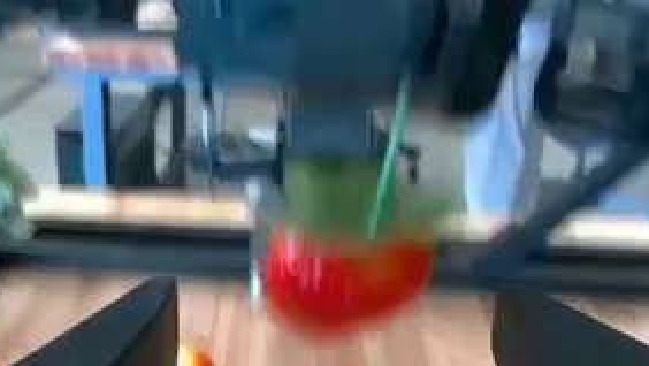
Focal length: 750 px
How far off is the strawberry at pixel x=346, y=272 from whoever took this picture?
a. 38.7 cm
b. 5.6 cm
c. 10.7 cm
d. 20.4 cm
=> c. 10.7 cm
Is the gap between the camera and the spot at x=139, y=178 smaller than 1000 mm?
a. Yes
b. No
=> b. No
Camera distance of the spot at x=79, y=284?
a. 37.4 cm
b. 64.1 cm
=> b. 64.1 cm
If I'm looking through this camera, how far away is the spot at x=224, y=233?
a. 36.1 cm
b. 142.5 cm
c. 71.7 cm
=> c. 71.7 cm
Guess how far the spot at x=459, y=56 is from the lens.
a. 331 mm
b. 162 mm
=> b. 162 mm
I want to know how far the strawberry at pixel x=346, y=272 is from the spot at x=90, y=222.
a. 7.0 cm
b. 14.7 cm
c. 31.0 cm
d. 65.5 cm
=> d. 65.5 cm
